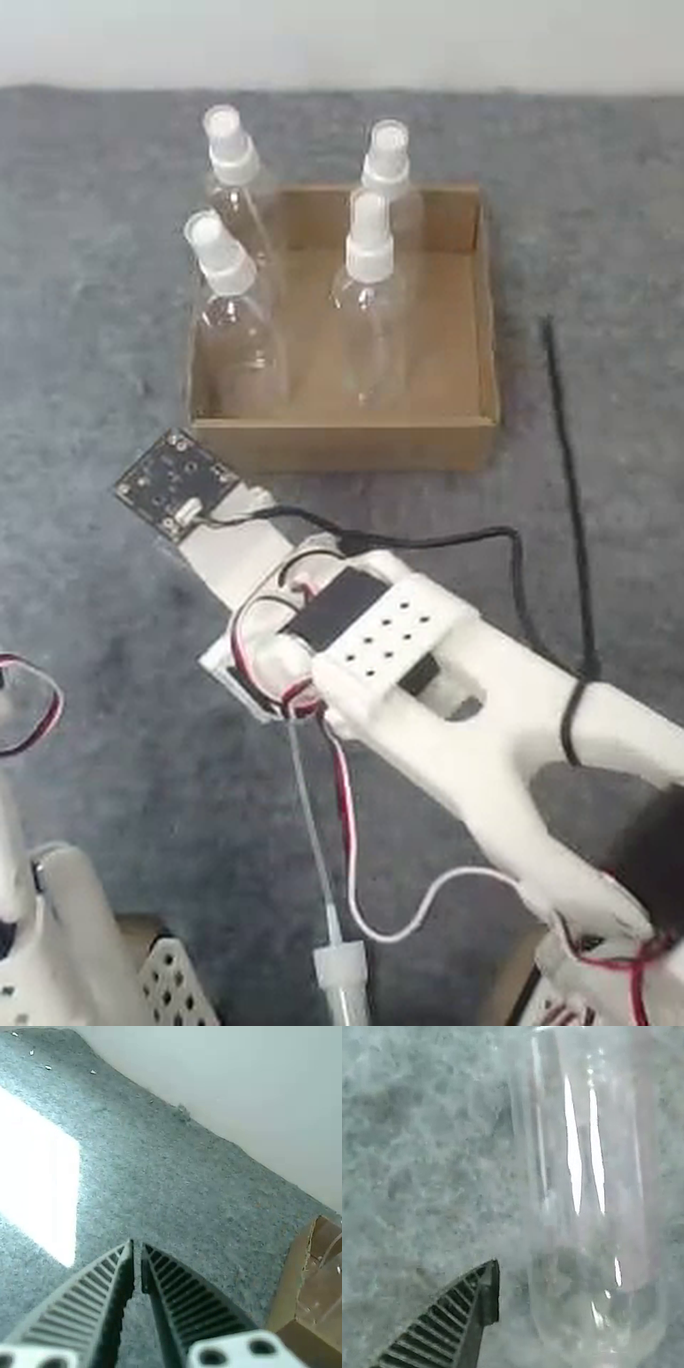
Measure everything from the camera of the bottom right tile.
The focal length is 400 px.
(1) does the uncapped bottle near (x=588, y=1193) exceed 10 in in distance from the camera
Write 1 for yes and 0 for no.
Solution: 0
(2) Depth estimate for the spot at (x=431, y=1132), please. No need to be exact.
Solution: About 6 in.
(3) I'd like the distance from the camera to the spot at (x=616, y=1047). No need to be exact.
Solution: 6 in, roughly.
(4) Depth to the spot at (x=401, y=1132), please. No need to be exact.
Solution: The camera is 6 in from the spot at (x=401, y=1132).
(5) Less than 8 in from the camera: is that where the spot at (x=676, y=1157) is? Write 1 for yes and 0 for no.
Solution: 1
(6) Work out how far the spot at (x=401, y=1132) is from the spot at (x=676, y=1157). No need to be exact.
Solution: It comes to 4 in.
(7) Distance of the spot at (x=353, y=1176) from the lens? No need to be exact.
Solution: Approximately 6 in.
